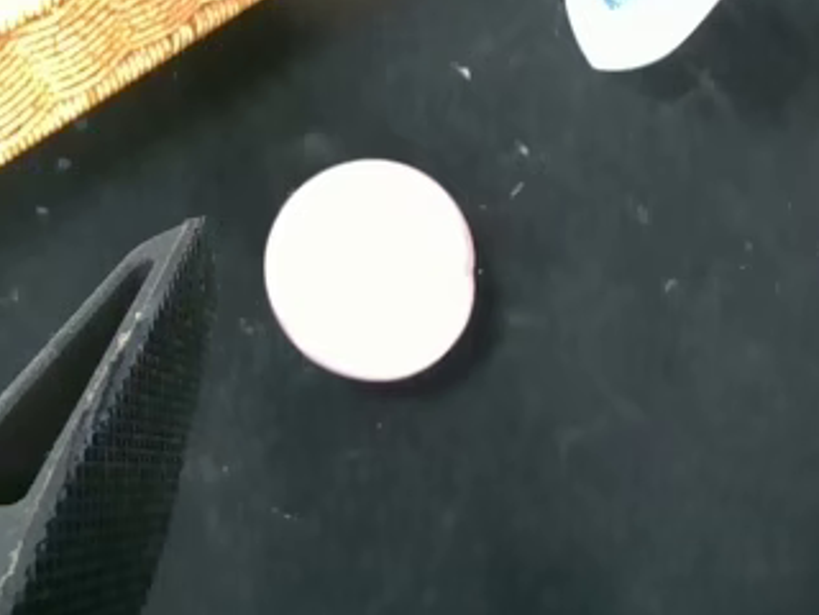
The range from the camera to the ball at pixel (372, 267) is 25 cm.
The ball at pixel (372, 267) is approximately 6 cm in width.
